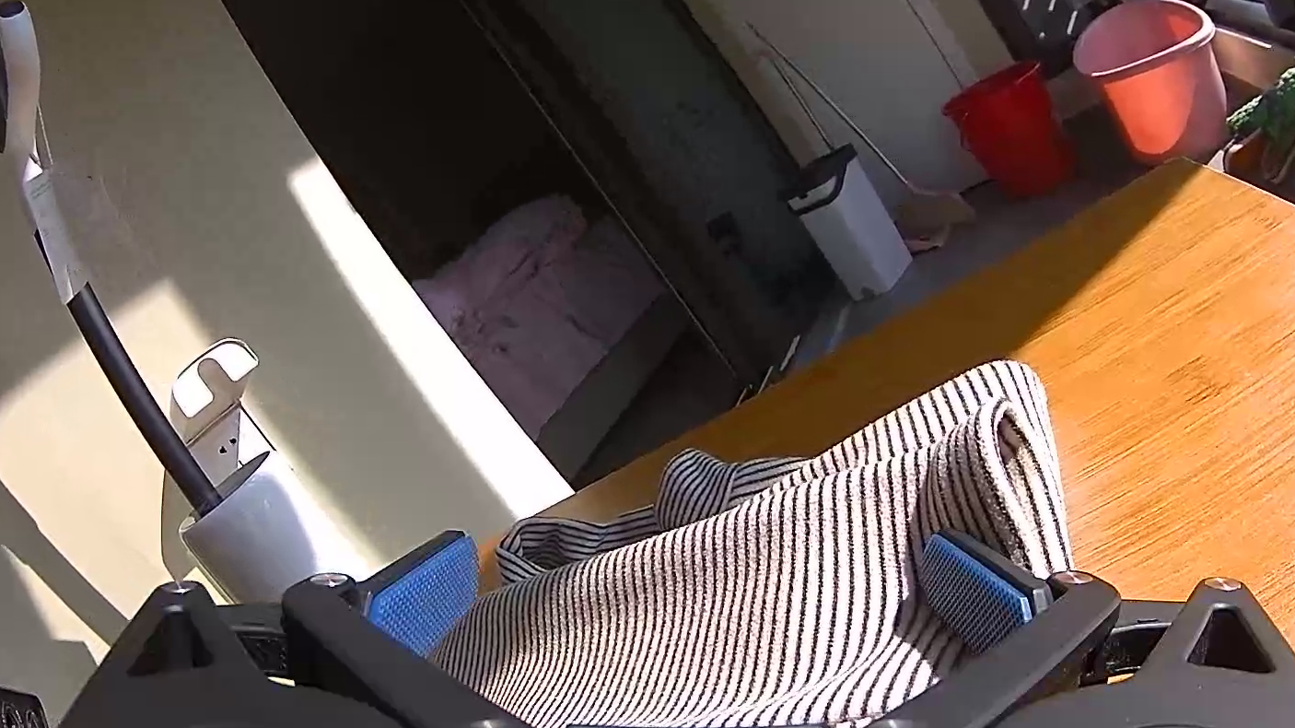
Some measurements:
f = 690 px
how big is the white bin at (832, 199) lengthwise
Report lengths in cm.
40.9 cm, roughly.

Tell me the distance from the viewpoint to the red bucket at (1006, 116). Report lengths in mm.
About 1622 mm.

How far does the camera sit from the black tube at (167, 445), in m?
The depth is 0.423 m.

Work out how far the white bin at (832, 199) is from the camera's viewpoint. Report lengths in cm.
Its depth is about 170.8 cm.

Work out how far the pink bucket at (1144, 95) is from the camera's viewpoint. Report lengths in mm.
1237 mm or so.

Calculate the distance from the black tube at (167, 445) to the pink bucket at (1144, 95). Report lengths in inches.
Approximately 70.9 in.

